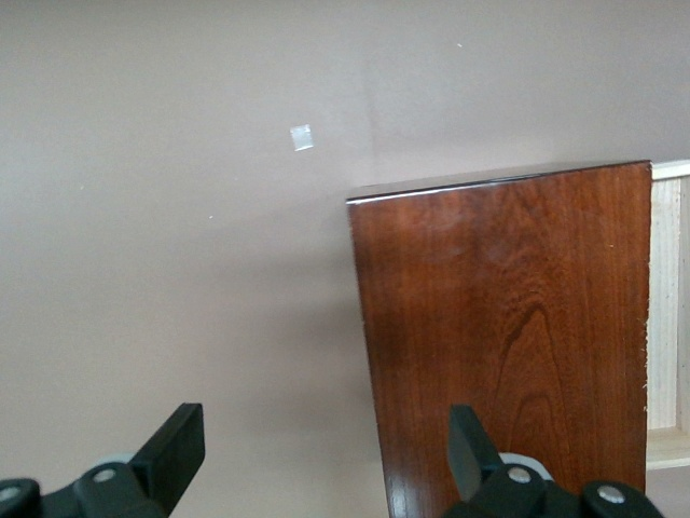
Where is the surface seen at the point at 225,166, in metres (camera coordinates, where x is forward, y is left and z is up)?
(0.560, 0.164, 0.130)

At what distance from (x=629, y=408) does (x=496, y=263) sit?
0.194 meters

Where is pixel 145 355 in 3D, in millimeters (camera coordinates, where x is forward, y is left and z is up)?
(623, 305, -138)

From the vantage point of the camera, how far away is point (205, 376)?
62.6 cm

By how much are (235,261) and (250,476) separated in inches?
13.73

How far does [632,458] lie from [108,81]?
74.1 cm

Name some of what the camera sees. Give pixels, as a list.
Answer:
- drawer (671, 302)

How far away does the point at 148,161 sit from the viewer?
562mm

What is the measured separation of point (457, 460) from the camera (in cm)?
13.8

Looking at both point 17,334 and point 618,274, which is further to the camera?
point 17,334

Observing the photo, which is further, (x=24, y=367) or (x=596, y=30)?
(x=24, y=367)

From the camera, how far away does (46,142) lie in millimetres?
561

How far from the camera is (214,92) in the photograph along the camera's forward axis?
21.24 inches

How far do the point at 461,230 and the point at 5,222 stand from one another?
24.66 inches

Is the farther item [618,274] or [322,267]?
[322,267]

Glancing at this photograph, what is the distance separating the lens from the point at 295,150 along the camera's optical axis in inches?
21.75

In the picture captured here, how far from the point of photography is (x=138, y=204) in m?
0.575

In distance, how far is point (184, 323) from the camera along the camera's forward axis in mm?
610
